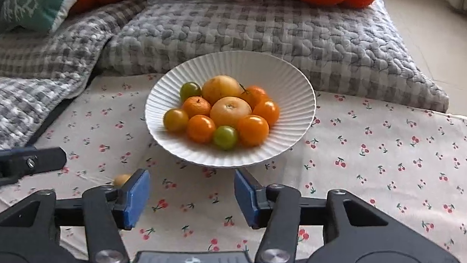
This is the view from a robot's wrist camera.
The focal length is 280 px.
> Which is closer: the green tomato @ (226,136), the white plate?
The green tomato.
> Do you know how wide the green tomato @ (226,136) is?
0.026 meters.
